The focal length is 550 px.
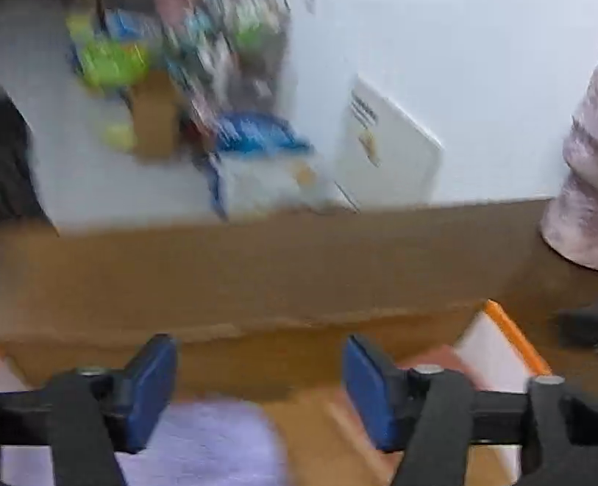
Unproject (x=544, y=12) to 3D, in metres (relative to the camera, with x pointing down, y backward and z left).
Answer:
(-0.388, -0.822, -0.431)

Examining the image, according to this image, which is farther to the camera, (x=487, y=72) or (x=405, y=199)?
(x=405, y=199)

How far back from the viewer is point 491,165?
99.7cm

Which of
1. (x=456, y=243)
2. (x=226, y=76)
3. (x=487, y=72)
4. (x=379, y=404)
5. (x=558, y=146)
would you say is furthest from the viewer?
(x=226, y=76)

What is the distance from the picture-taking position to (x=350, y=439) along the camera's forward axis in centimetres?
32.4

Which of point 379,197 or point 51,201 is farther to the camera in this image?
point 51,201

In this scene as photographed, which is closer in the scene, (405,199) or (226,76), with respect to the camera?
(405,199)

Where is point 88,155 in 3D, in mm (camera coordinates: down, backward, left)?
(-332, -1985, 805)

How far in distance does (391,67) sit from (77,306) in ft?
3.56

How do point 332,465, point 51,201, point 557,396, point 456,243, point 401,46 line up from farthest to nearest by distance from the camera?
point 51,201 > point 401,46 > point 456,243 > point 332,465 > point 557,396

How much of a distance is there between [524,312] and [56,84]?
2.61 m

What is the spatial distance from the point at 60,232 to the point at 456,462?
17.12 inches

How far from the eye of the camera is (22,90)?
238.2cm

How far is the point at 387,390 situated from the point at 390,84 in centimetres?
127.0

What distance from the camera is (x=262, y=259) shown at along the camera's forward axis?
46.7 centimetres

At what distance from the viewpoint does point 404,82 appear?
1.23 metres

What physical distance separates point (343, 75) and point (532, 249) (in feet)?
3.45

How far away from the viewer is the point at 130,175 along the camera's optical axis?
6.293 ft

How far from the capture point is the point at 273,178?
1553 mm

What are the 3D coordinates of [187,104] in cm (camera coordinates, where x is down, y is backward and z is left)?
(-52.4, -201.7, 42.0)

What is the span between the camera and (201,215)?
5.869 feet

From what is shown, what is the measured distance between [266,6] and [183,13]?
563 mm

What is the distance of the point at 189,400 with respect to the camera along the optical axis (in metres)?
0.31
